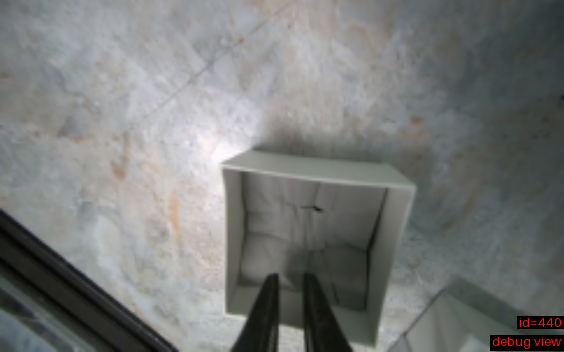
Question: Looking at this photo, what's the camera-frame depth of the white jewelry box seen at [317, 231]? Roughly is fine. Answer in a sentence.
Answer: The white jewelry box seen at [317, 231] sits about 0.10 m away.

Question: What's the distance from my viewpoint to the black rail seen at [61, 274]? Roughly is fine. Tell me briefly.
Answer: Around 0.15 m.

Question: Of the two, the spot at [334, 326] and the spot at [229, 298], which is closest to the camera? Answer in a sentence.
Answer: The spot at [334, 326] is closest.

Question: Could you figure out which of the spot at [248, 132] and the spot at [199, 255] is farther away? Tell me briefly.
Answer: Looks like the spot at [199, 255].

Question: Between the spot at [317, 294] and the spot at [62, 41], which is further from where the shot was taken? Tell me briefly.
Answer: The spot at [62, 41], I'd say.

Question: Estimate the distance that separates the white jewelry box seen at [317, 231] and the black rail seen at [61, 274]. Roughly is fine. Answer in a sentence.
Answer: They're about 0.20 m apart.

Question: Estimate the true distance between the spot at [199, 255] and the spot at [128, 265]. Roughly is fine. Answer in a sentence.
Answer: The distance is about 0.06 m.

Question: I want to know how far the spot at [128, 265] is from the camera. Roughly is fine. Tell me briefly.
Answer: Depth: 0.14 m.

